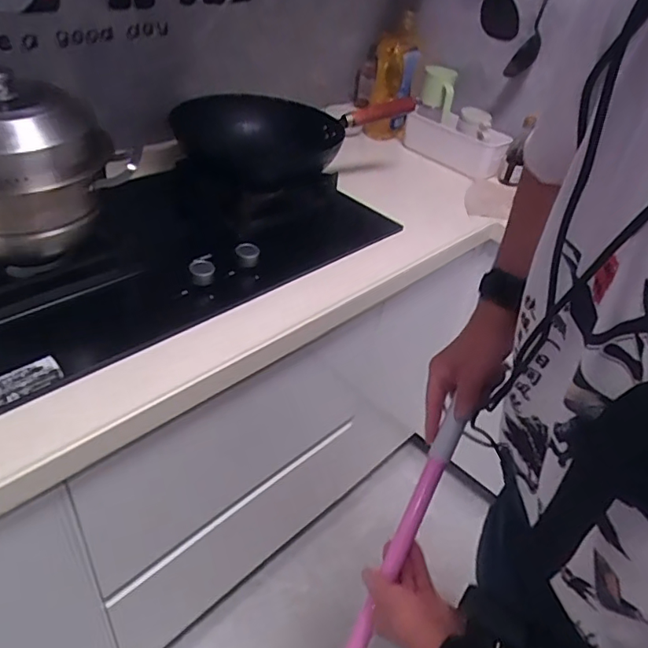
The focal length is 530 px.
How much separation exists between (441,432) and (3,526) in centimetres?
50.4

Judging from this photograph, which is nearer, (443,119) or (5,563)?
(5,563)

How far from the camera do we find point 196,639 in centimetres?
117.4

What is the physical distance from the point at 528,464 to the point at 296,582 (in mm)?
968

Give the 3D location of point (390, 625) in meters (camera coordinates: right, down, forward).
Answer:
(0.068, 0.310, 0.556)

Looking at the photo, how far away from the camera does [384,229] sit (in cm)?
109.3

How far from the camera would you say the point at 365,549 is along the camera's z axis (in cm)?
138.3

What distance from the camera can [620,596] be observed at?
36.1cm

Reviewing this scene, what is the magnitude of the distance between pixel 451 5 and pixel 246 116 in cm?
62.0

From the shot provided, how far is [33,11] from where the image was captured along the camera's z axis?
0.821m

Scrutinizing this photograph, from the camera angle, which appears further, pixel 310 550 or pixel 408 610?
pixel 310 550

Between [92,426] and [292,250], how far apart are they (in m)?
0.532

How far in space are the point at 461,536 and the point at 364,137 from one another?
3.644ft

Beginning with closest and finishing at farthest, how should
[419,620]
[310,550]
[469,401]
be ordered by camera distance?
1. [419,620]
2. [469,401]
3. [310,550]

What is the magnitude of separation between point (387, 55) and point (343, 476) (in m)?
1.058

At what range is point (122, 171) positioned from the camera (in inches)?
28.08

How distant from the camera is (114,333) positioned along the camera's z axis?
838 millimetres

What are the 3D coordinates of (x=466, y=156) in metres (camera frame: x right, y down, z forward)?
(0.341, -0.402, 1.270)

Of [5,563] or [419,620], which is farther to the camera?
[5,563]

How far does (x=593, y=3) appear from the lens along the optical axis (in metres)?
1.113

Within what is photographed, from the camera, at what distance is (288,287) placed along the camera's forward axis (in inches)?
33.29

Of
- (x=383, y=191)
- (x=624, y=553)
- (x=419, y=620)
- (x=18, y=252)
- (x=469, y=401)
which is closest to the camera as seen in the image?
(x=624, y=553)

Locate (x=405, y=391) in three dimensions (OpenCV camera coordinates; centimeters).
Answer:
(23.4, 19.3, 154.1)
